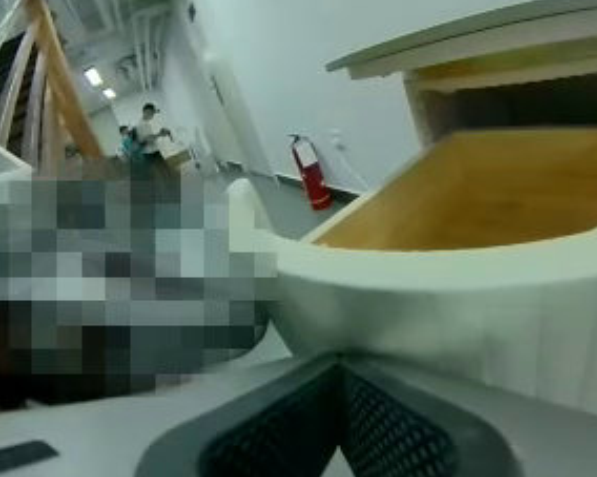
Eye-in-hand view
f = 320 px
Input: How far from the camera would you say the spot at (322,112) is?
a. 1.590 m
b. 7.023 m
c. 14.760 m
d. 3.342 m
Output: a.
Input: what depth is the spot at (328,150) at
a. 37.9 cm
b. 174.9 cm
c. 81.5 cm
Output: b.
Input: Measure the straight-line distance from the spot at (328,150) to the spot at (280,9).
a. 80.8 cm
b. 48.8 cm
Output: a.
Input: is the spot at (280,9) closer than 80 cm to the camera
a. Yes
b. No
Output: b.
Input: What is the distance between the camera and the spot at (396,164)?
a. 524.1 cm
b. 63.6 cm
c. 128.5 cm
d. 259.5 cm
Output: c.
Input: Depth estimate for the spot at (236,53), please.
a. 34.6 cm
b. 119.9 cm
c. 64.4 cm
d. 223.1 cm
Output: d.
